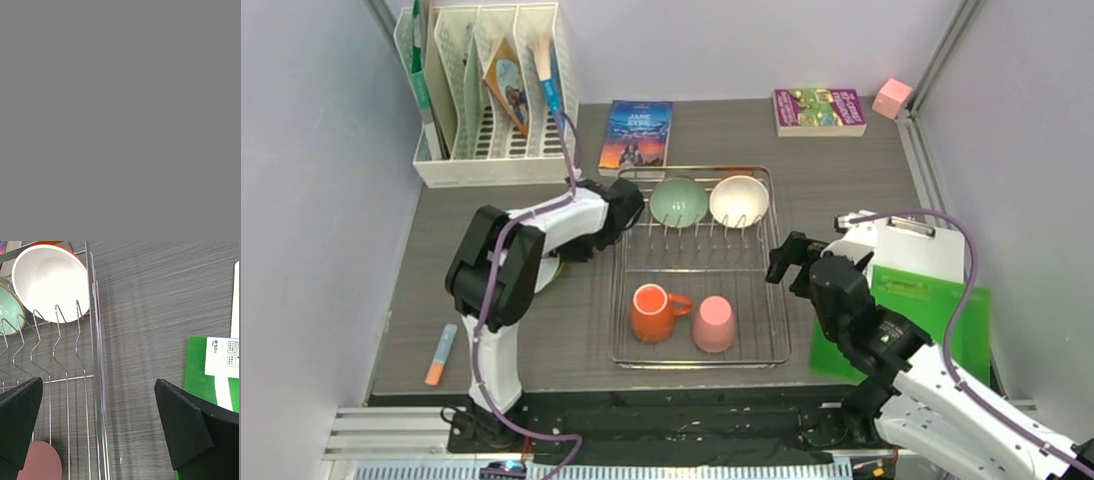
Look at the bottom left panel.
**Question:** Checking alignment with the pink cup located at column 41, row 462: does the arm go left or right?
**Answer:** Left.

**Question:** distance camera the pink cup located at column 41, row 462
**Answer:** 10 inches.

